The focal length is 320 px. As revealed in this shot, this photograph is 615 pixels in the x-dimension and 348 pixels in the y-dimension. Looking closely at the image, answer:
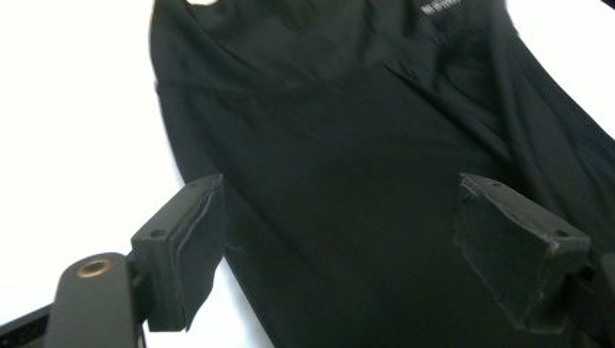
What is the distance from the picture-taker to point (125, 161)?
0.166 metres

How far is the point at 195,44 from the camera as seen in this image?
0.699ft

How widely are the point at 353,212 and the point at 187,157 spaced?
9.5 cm

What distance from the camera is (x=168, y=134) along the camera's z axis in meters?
0.177

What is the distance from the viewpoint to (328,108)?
206 millimetres

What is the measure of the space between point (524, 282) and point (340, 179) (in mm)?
117

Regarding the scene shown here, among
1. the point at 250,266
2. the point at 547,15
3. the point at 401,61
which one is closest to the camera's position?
the point at 250,266

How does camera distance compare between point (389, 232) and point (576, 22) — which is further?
point (576, 22)

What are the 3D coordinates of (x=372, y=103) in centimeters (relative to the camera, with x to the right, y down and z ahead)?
(4.5, -4.8, 21.5)

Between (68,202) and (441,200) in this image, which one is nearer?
(68,202)

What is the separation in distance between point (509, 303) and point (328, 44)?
0.213 meters

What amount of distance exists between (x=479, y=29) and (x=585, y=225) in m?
0.191

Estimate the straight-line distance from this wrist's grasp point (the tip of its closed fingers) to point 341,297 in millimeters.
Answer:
63

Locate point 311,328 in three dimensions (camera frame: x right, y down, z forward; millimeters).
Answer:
(2, 69, 139)

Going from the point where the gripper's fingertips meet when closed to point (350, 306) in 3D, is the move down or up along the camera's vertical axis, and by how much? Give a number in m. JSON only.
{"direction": "down", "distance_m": 0.056}

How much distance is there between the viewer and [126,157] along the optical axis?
16.8 centimetres

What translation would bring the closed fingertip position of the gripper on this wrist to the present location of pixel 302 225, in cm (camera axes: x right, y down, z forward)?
(-1.3, 2.0, 4.9)

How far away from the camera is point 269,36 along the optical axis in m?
0.232

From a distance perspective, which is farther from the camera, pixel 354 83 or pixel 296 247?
pixel 354 83

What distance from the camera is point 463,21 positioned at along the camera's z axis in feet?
0.960

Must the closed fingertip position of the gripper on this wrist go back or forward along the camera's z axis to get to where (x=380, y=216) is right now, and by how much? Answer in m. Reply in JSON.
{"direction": "forward", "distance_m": 0.060}

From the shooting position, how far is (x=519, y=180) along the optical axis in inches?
8.01

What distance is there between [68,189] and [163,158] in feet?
0.150

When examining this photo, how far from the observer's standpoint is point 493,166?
0.206 m

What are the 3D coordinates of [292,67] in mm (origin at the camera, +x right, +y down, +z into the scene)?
(-10, -74, 219)

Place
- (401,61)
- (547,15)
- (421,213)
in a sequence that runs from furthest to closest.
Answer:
1. (547,15)
2. (401,61)
3. (421,213)

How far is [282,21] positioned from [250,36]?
0.110 feet
